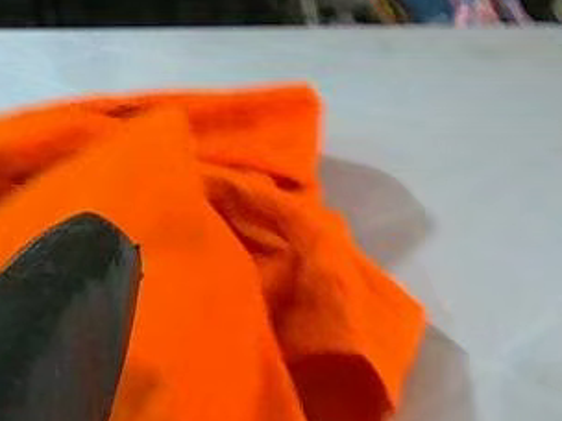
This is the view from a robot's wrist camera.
Depth reading at the spot at pixel (265, 244), in cm? Number only.
26.2
Depth ordering question: the spot at pixel (176, 235) in front of the spot at pixel (36, 290) relative to the camera? True or false?
False
which of the spot at pixel (224, 252) and the spot at pixel (542, 368) does the camera see from farther away
spot at pixel (542, 368)
need distance the spot at pixel (265, 244) to the spot at pixel (176, 235)
Give it in cm. Number only.
5.8
